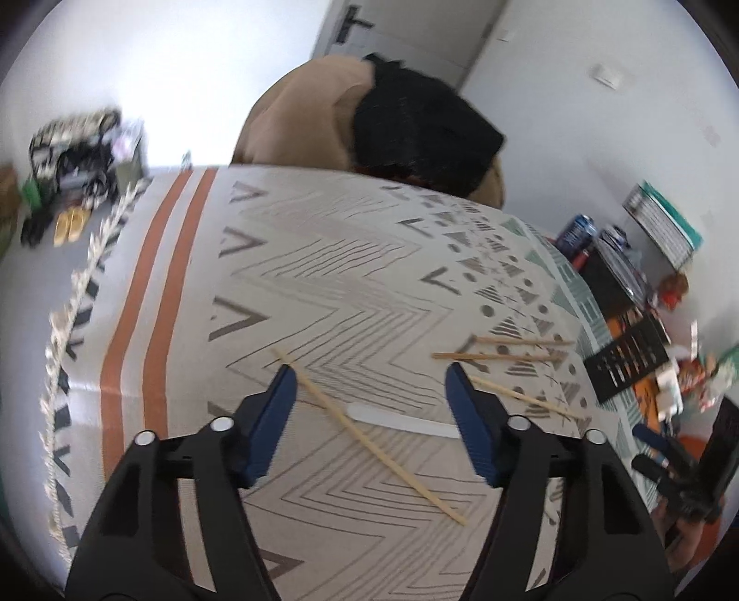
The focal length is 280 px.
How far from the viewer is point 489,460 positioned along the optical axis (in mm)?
65

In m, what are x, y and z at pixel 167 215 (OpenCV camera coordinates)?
(-0.201, -0.080, 0.222)

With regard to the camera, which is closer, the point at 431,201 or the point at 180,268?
the point at 180,268

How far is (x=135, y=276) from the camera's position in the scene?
0.173 m

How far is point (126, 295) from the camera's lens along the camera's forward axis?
0.525ft

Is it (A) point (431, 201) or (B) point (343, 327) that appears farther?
(A) point (431, 201)

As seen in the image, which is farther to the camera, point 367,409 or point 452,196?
point 452,196

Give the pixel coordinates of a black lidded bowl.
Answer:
(614, 278)

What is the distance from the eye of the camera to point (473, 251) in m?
0.357

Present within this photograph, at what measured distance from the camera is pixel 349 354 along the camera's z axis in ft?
0.664

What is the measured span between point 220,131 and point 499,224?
4.846 feet

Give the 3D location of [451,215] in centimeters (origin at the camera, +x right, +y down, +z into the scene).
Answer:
(12.2, -12.1, 40.2)

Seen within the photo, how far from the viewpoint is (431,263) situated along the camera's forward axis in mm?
302

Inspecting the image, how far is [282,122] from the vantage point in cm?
34.1

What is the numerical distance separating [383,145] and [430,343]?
320 millimetres

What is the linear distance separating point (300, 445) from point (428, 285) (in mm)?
191

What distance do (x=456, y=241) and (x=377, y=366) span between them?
222mm

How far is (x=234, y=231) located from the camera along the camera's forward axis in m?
0.241

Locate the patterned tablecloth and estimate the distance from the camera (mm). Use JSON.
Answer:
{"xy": [324, 278], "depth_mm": 241}

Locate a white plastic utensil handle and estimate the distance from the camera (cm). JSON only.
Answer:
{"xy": [402, 421], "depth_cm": 18.5}
